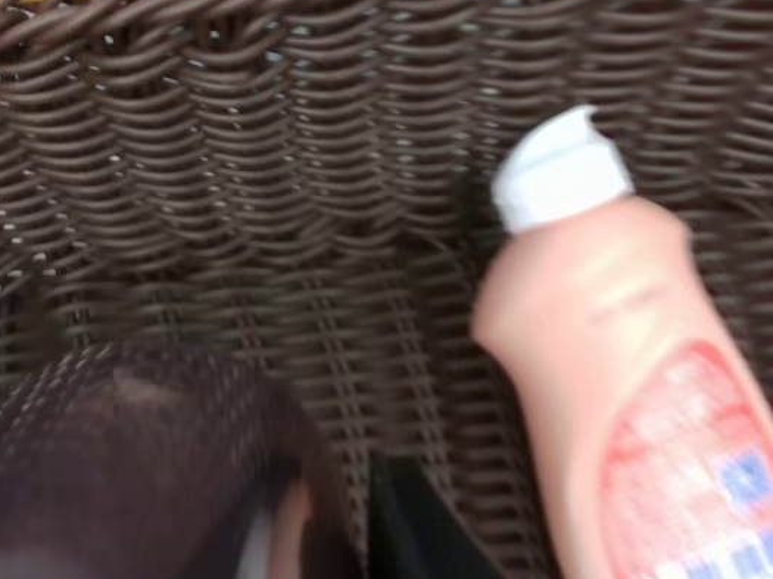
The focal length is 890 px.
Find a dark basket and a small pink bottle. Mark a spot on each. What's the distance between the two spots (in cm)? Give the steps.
Dark basket: at (234, 142), depth ≈ 21.1 cm
Small pink bottle: at (647, 413), depth ≈ 18.7 cm
Gap in the image plane ≈ 10.6 cm
Depth gap = 21.1 − 18.7 = 2.4 cm
Straight-line distance = √(gap in the image plane² + depth gap²) = √(10.6² + 2.4²) = 10.9 cm
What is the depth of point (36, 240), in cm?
23.9
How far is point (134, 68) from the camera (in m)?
0.187
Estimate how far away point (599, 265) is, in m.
0.194
